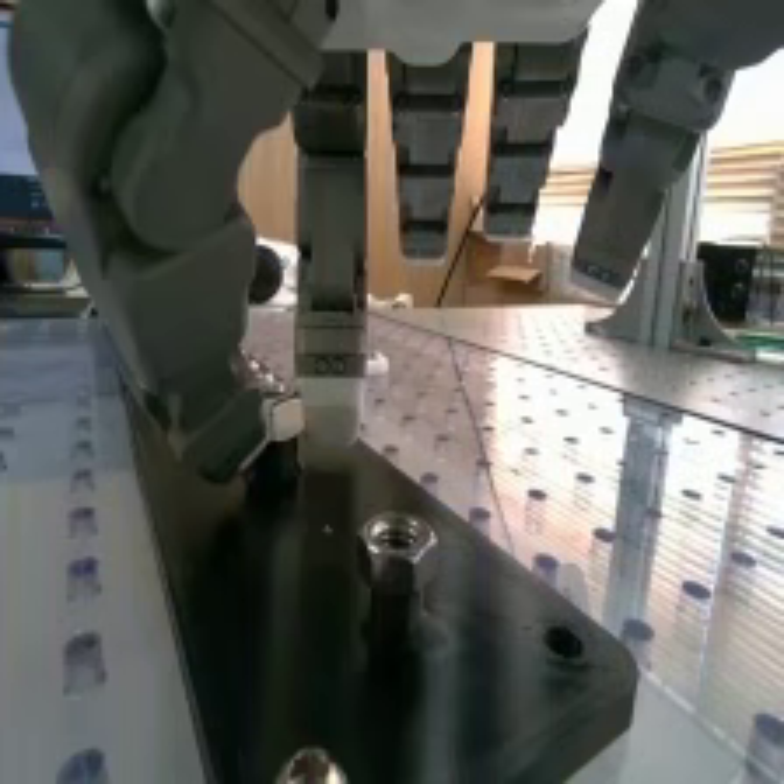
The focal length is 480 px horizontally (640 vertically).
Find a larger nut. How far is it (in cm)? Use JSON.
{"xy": [397, 554], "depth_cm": 8.0}
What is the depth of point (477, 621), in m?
0.091
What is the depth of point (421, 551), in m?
0.081
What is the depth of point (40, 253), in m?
1.043
